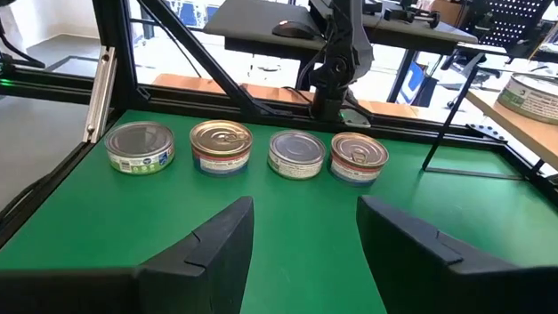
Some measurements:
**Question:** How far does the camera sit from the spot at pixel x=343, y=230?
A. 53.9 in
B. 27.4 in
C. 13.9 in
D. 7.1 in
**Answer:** C.

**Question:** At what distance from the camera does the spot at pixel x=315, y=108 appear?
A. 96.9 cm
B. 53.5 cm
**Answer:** B.

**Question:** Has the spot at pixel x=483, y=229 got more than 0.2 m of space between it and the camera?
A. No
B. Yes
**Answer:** B.

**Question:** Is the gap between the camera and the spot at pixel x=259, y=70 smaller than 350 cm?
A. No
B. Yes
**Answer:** B.

